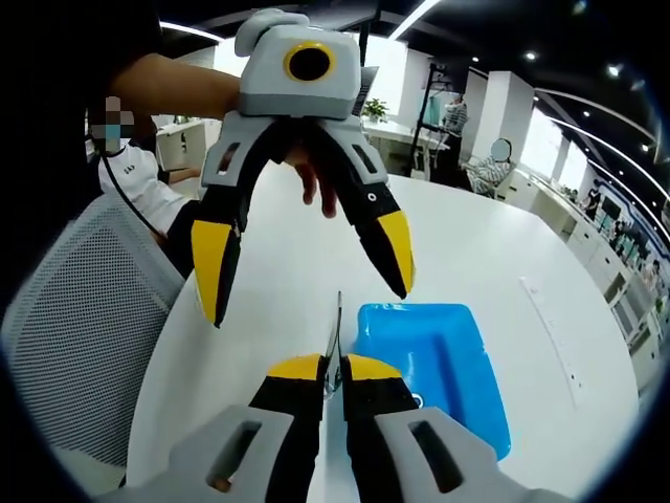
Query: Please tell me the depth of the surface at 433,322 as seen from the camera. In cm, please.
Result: Roughly 21.3 centimeters from the viewpoint.
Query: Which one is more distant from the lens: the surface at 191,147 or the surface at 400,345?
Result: The surface at 191,147 is farther.
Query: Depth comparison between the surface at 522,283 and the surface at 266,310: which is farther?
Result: The surface at 522,283 is deeper.
